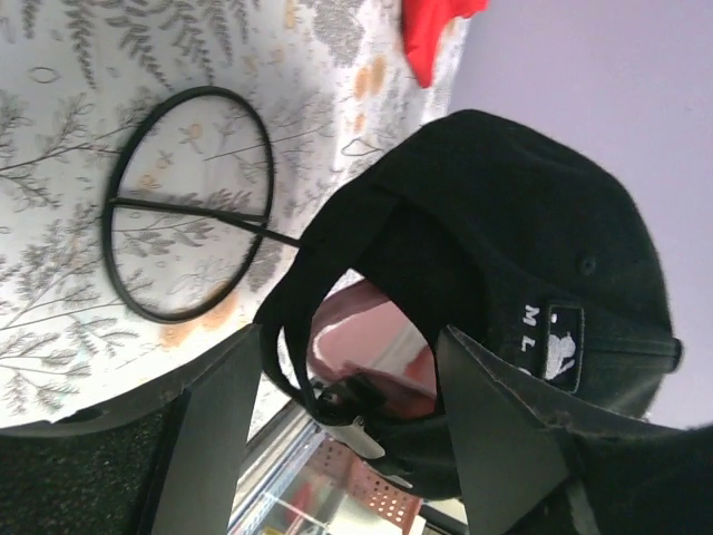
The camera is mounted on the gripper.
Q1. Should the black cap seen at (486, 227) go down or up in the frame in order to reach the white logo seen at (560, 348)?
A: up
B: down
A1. B

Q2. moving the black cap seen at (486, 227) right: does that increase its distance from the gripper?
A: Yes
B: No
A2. A

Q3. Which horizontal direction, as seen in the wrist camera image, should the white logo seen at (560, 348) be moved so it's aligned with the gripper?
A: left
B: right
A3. A

